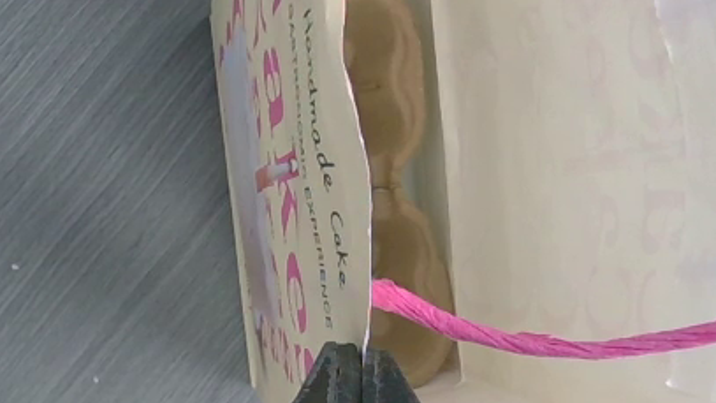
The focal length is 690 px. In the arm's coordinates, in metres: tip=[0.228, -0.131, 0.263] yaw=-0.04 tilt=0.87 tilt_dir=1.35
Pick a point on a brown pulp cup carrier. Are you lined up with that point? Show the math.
Brown pulp cup carrier: at (382, 37)
Spot straight below the gripper: (269, 295)
Offset right in the picture ≈ 0.055 m
Offset up in the picture ≈ 0.135 m
Picture right, in the arm's axes = (cos(yaw), sin(yaw)) = (cos(-0.04), sin(-0.04)) = (0.999, -0.040)
Picture up, in the arm's axes = (-sin(yaw), cos(yaw)) = (0.040, 0.999)
Move = offset right × picture right + offset up × picture up = 0.055 × (0.999, -0.040) + 0.135 × (0.040, 0.999) = (0.060, 0.133) m
New position = tip + move = (0.228, -0.131) + (0.060, 0.133) = (0.288, 0.002) m
Distance to move = √(0.060² + 0.133²) = 0.146 m
Lined up (within 0.02 m)? 0.146 ≥ 0.02, so no
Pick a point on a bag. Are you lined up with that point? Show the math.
Bag: at (593, 157)
Spot straight below the gripper: (269, 295)
Offset right in the picture ≈ 0.115 m
Offset up in the picture ≈ 0.062 m
Picture right, in the arm's axes = (cos(yaw), sin(yaw)) = (cos(-0.04), sin(-0.04)) = (0.999, -0.040)
Picture up, in the arm's axes = (-sin(yaw), cos(yaw)) = (0.040, 0.999)
Move = offset right × picture right + offset up × picture up = 0.115 × (0.999, -0.040) + 0.062 × (0.040, 0.999) = (0.117, 0.057) m
New position = tip + move = (0.228, -0.131) + (0.117, 0.057) = (0.345, -0.074) m
Distance to move = √(0.117² + 0.057²) = 0.130 m
Lined up (within 0.02 m)? 0.130 ≥ 0.02, so no
